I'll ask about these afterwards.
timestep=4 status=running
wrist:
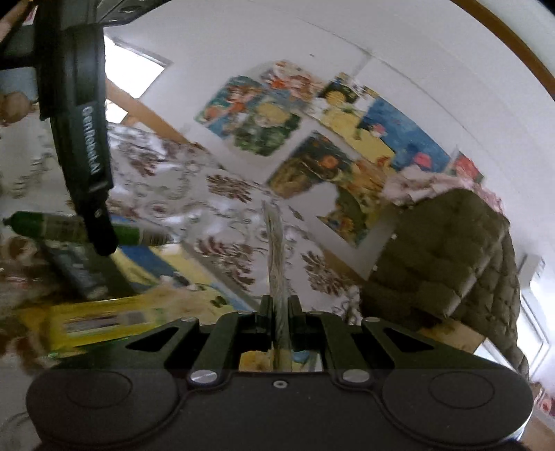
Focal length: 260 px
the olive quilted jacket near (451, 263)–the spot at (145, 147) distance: 951 mm
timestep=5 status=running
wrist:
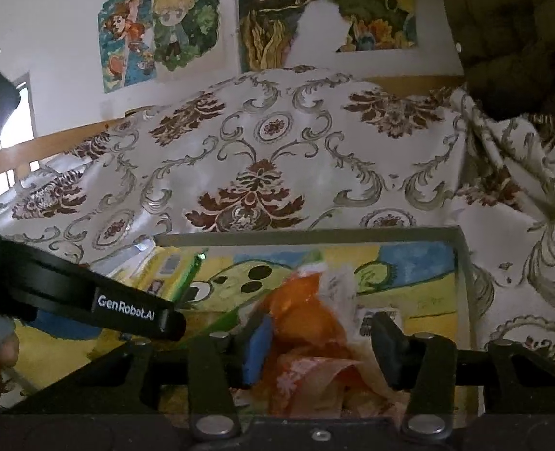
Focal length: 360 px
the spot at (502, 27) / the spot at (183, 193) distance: 634 mm
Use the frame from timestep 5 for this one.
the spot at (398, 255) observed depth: 299 mm
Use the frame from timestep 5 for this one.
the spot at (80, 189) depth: 587 mm
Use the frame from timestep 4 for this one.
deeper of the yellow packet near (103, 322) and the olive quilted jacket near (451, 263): The olive quilted jacket
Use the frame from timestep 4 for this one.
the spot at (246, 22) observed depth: 1230 mm
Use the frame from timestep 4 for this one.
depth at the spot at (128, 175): 513 mm
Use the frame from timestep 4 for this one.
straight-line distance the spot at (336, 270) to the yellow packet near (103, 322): 1018 mm
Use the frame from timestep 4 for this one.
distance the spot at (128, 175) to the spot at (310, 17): 1525 mm
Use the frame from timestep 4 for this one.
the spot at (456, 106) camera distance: 1120 mm
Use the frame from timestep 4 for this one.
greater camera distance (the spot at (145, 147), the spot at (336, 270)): The spot at (336, 270)
